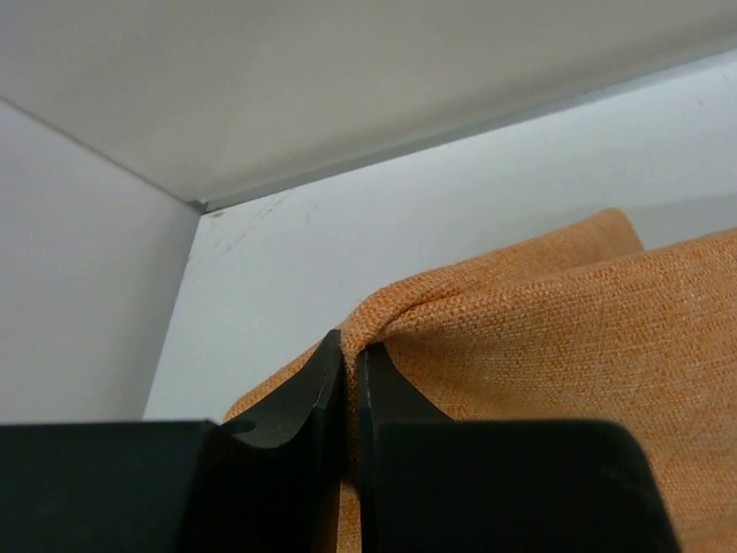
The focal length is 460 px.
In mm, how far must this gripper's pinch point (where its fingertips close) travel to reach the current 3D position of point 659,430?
135

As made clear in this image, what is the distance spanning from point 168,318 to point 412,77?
22.15 inches

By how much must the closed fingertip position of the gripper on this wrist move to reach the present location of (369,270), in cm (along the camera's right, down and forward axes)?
(0.3, -3.1, 40.6)

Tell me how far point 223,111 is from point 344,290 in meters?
0.293

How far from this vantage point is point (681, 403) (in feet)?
0.591

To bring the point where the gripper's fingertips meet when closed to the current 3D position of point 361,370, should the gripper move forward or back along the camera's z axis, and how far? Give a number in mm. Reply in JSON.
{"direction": "back", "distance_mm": 41}

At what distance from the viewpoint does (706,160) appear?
38.2 centimetres

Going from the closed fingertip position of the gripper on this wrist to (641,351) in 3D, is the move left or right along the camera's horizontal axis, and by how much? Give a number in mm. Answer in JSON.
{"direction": "right", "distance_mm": 107}

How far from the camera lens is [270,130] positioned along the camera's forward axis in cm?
63.3

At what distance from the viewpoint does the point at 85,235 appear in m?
0.743

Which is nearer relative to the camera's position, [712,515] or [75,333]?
[712,515]

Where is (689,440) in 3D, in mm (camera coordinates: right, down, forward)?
(133, 67, 188)

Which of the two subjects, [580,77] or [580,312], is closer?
[580,312]

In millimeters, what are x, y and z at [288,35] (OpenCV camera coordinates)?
(-85, -253, 467)

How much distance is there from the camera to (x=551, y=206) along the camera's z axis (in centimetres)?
44.8

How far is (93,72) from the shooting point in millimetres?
565

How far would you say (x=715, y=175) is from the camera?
1.227ft

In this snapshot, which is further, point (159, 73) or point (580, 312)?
point (159, 73)

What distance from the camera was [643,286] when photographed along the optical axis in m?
0.162

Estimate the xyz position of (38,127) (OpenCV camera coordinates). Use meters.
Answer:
(-0.516, -0.237, 0.698)

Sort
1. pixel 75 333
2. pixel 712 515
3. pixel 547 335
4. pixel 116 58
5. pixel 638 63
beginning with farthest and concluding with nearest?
pixel 75 333
pixel 116 58
pixel 638 63
pixel 712 515
pixel 547 335

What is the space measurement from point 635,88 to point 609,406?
0.394 m

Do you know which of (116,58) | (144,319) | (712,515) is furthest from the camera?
(144,319)

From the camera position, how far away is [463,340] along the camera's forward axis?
0.143 m

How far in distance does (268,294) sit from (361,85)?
0.305 m

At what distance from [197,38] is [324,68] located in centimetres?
13.9

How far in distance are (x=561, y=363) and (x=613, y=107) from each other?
0.390 metres
